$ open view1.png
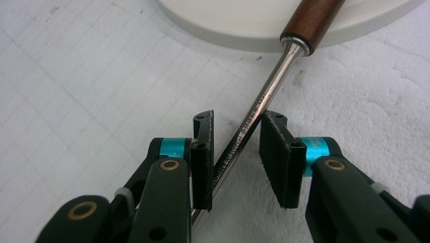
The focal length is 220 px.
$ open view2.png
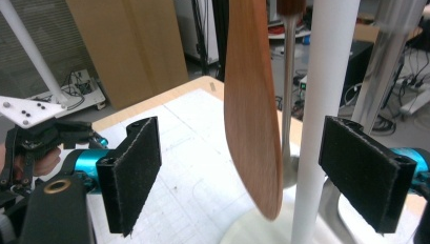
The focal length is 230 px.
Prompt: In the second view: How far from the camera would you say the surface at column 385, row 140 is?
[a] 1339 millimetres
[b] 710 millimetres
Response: [a] 1339 millimetres

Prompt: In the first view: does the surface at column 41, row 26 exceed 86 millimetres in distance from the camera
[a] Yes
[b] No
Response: [a] Yes

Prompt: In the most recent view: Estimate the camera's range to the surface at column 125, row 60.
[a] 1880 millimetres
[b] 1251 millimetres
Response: [a] 1880 millimetres

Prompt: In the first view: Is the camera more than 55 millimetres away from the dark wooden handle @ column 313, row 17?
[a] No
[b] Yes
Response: [b] Yes

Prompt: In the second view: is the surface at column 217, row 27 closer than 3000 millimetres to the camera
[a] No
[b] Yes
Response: [b] Yes

